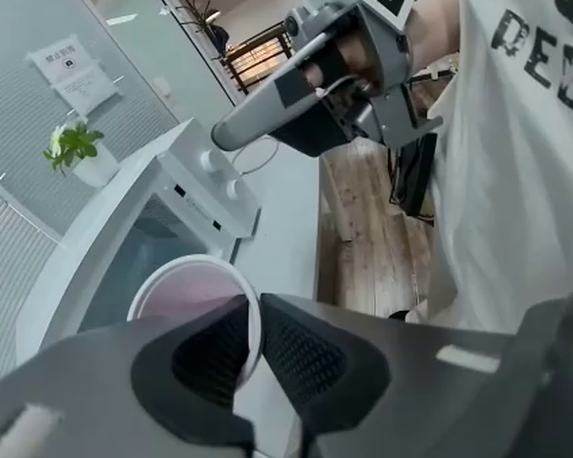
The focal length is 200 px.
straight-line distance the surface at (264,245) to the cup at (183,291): 29.3cm
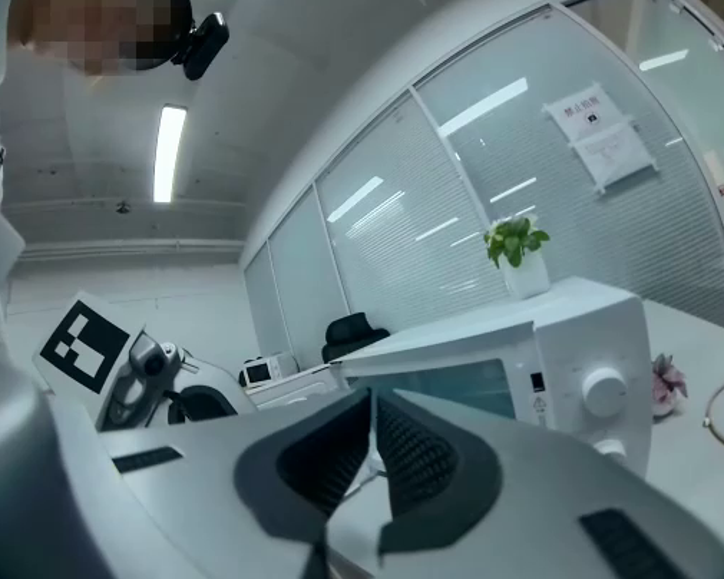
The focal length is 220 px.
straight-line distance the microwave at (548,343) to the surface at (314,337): 190.3cm
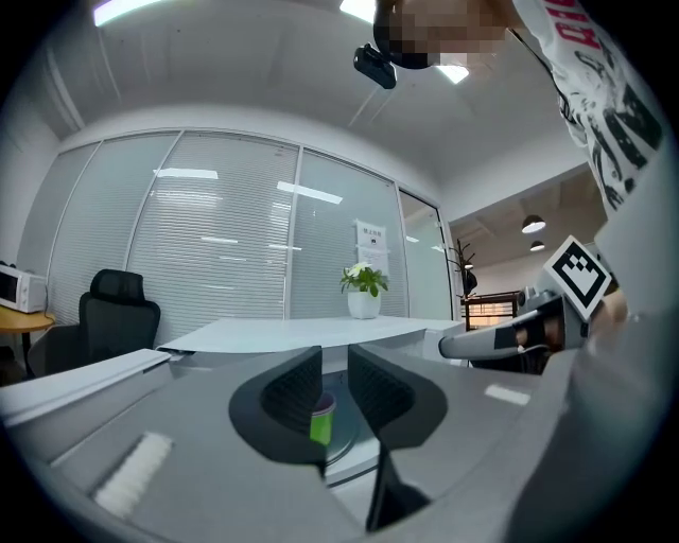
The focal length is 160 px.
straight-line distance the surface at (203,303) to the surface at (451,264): 256.3cm
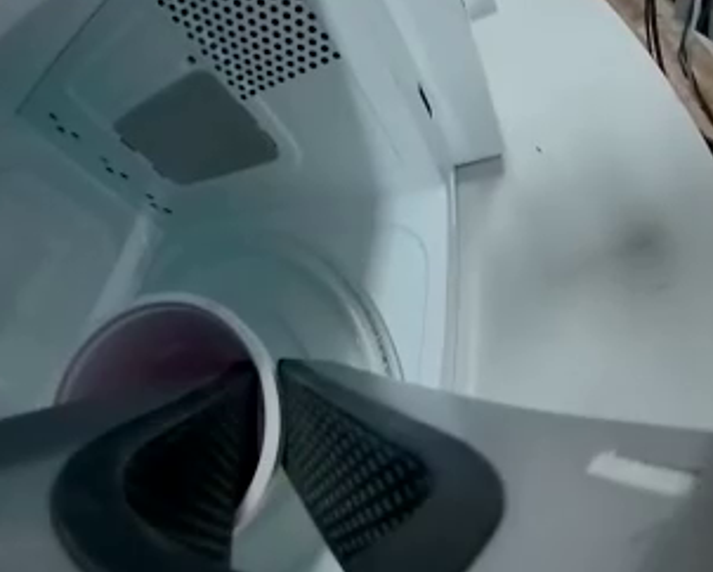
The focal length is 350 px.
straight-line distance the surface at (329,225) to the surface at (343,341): 7.3cm
